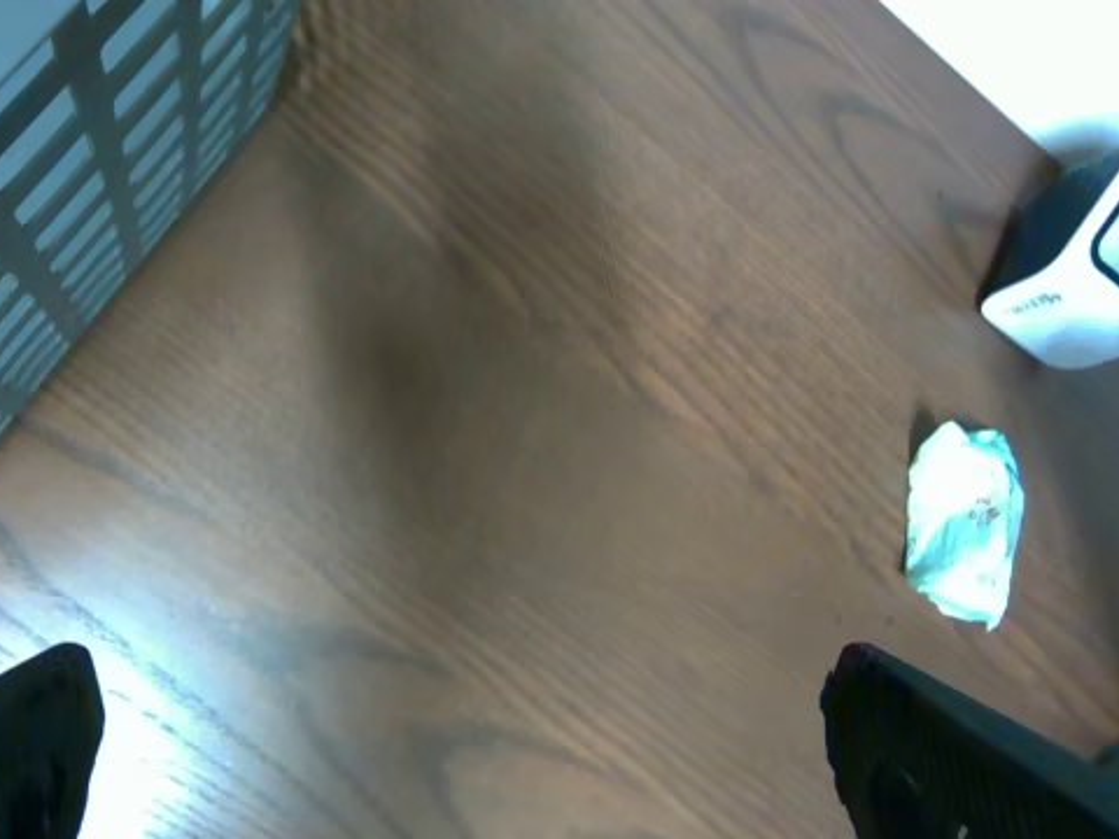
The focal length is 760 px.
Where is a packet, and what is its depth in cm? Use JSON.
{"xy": [963, 525], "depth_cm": 46.7}
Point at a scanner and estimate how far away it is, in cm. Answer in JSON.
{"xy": [1103, 259], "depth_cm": 44.7}
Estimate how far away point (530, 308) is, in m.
0.42
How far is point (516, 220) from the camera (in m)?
0.42
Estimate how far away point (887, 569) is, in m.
0.46
